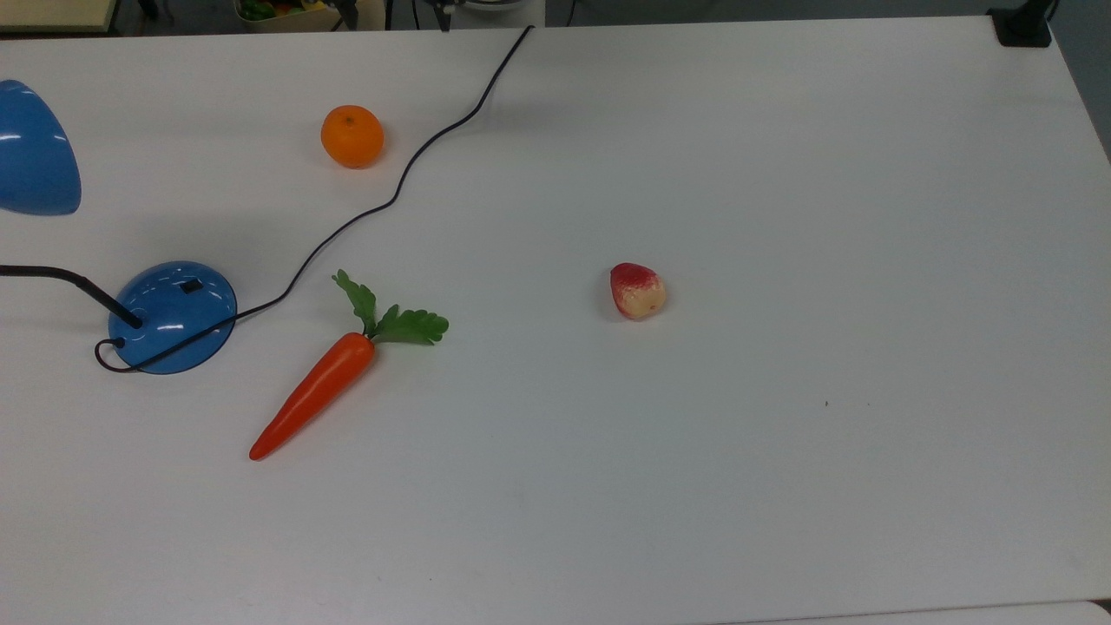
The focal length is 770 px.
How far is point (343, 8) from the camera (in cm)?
72.9
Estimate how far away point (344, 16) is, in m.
0.741
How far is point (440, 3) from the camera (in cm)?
71.2
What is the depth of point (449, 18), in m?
0.741
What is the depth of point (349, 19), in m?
0.746
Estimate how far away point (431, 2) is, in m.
0.709
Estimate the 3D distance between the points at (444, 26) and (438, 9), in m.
0.027
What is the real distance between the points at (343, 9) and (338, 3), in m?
0.011
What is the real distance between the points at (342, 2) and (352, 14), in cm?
3.4
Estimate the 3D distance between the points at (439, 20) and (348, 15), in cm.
8.8
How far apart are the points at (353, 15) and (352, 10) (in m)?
0.005
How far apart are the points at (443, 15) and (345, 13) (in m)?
0.094
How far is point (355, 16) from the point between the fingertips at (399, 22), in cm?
4.3
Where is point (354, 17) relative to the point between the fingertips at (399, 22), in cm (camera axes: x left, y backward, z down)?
4.3, 0.6, -0.2
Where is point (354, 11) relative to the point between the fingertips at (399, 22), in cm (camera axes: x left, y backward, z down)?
4.3, 0.7, -0.8
